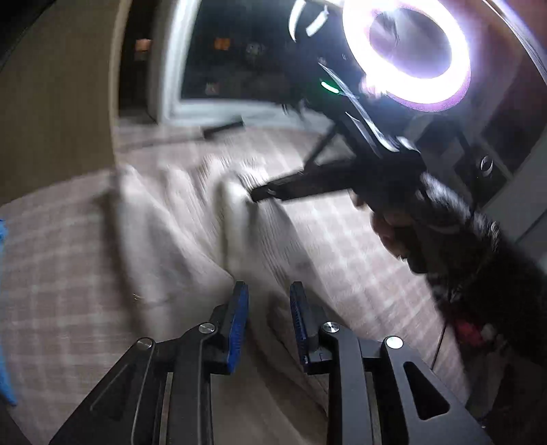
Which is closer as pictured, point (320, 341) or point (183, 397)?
point (183, 397)

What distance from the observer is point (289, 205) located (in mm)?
256

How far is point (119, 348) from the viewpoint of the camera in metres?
0.120

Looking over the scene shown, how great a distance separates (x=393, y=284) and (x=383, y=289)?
0.083ft

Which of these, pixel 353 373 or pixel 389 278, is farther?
pixel 389 278

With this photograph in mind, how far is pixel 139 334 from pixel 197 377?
123mm

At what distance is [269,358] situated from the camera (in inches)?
5.85

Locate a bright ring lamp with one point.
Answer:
[407, 51]

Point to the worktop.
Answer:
(62, 274)

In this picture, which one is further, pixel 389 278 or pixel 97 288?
pixel 389 278

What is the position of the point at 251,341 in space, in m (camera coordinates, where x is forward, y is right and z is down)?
(0.153, -0.017, 0.090)

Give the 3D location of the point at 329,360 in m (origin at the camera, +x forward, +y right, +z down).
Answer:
(0.065, 0.021, 0.048)

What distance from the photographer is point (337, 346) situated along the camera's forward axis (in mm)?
67

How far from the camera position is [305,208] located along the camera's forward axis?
26.4 centimetres

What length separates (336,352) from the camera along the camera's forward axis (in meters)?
0.065

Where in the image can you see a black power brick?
(223, 128)

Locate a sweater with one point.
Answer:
(177, 233)

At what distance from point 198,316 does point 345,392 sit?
0.128 m

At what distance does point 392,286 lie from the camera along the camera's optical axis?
0.238m

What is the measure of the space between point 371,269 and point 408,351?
7.86 inches

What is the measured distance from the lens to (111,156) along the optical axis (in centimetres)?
20.8
